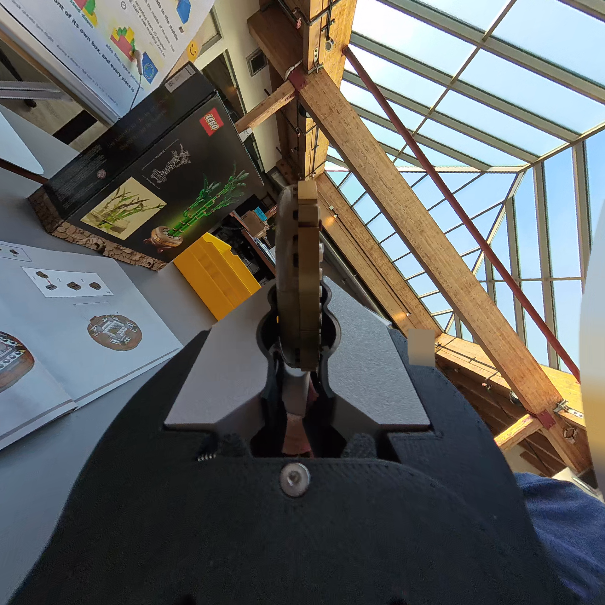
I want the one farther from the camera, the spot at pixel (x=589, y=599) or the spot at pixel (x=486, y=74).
The spot at pixel (x=486, y=74)
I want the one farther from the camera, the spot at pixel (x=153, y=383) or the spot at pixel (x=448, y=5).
The spot at pixel (x=448, y=5)
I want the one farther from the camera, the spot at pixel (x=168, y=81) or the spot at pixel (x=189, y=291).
The spot at pixel (x=189, y=291)
